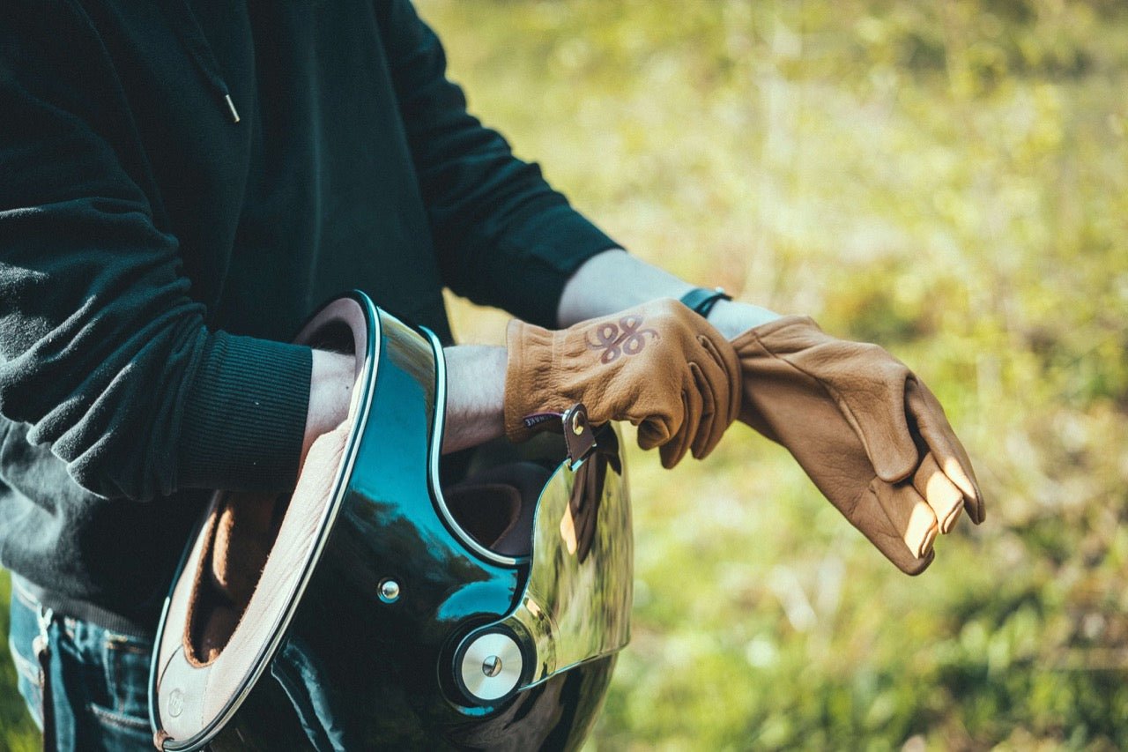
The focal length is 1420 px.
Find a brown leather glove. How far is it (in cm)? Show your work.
Location: (858, 434)
Endpoints: (754, 328), (951, 529)
Apparent size = √((951 - 754)² + (529 - 328)²) = 281 px
Real size ≈ 19.3 cm
Depth = focal length · real size / apparent size = 1420 · 19.3 / 281 = 97.5 cm
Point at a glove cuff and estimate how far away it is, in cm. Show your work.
Location: (529, 378)
Endpoints: (526, 439), (531, 324)
Apparent size = √((531 - 526)² + (439 - 324)²) = 115 px
Real size ≈ 7.8 cm
Depth = focal length · real size / apparent size = 1420 · 7.8 / 115 = 96.3 cm
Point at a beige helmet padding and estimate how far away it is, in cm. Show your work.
Location: (244, 572)
Endpoints: (176, 739), (359, 305)
Apparent size = √((359 - 176)² + (739 - 305)²) = 471 px
Real size ≈ 31.7 cm
Depth = focal length · real size / apparent size = 1420 · 31.7 / 471 = 95.6 cm
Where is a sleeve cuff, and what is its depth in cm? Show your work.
Location: (245, 415)
Endpoints: (222, 487), (269, 340)
Apparent size = √((269 - 222)² + (487 - 340)²) = 154 px
Real size ≈ 9.9 cm
Depth = focal length · real size / apparent size = 1420 · 9.9 / 154 = 91.3 cm
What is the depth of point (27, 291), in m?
0.851
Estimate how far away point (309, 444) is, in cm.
92.4
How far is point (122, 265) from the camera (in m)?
0.865
